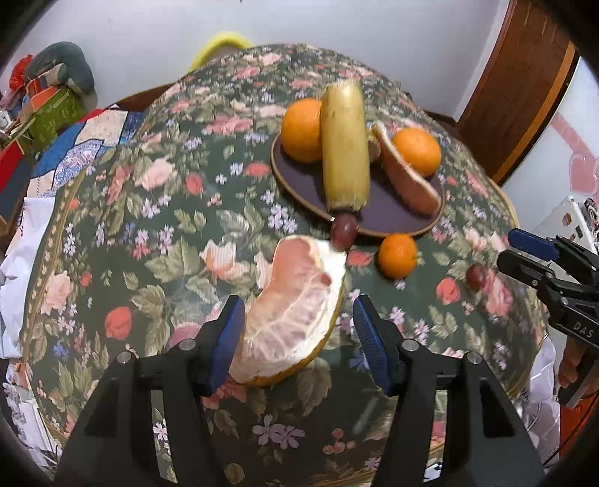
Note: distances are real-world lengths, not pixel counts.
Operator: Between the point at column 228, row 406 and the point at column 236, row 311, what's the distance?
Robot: Approx. 2.4 inches
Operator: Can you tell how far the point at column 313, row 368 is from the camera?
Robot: Approx. 4.8 inches
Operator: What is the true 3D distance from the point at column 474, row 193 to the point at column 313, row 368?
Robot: Approx. 13.0 inches
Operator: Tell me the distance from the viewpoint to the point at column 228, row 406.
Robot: Approx. 4.0 inches
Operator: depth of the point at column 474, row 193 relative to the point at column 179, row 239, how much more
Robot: Approx. 4.5 inches
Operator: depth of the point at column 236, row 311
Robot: Approx. 4.2 inches
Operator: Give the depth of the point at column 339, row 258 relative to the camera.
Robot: Approx. 6.4 inches
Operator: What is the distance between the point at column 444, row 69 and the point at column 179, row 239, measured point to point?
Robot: Approx. 88.7 inches
